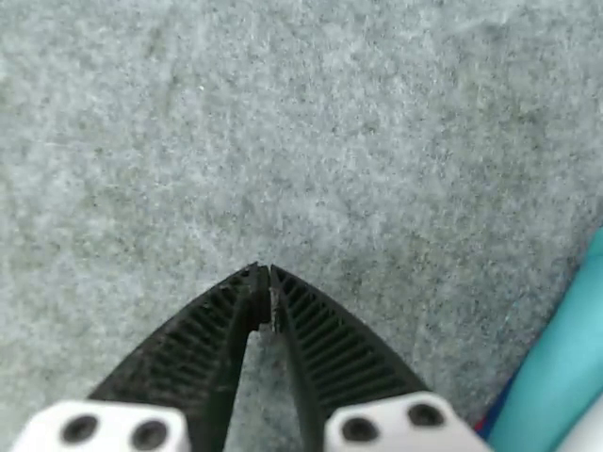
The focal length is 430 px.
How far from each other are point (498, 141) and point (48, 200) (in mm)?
155

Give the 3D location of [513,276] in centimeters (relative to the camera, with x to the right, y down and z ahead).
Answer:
(7.7, 2.0, 15.2)

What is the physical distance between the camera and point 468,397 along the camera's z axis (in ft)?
0.49

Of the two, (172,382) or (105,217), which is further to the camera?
(105,217)

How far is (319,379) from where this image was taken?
8.6 cm

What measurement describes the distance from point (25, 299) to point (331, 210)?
0.10m

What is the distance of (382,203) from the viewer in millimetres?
149

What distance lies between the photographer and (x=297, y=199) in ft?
0.48

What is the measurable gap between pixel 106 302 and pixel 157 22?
0.10 metres

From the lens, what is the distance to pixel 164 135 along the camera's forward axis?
0.14 m

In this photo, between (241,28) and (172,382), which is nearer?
(172,382)

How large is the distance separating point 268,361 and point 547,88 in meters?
0.14

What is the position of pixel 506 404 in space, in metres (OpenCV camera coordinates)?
(0.071, 0.063, 0.146)

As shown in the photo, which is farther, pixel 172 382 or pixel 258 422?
pixel 258 422

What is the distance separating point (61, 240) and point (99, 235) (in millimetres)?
12

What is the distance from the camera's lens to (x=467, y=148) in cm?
15.2

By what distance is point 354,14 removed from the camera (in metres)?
0.15

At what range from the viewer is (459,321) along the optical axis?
150mm

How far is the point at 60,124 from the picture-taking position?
0.14 metres

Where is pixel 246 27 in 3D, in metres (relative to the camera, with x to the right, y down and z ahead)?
(-0.017, -0.066, 0.149)
